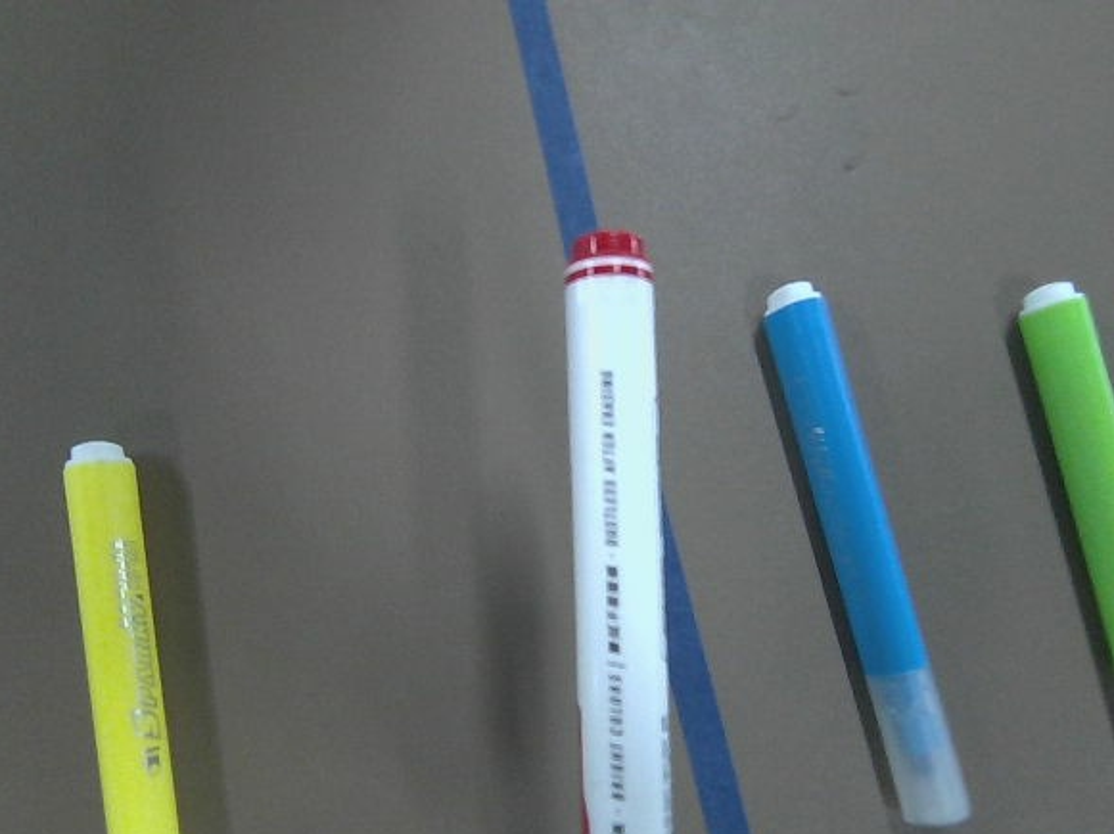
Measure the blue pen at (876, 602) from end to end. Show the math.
Real size ≈ 13.2 cm
Edge pixels: (786, 284), (940, 824)
Apparent size = √((940 − 786)² + (824 − 284)²) = 562 px
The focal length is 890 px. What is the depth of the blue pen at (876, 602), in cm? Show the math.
Distance from the camera = focal length × real size ÷ apparent size = 890 × 13.2 ÷ 562 = 20.9 cm
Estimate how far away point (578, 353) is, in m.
0.147
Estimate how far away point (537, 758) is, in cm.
21.4
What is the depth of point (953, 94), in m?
0.239
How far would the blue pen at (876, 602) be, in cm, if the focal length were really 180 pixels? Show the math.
Distance from the camera = focal length × real size ÷ apparent size = 180 × 13.2 ÷ 562 = 4.2 cm
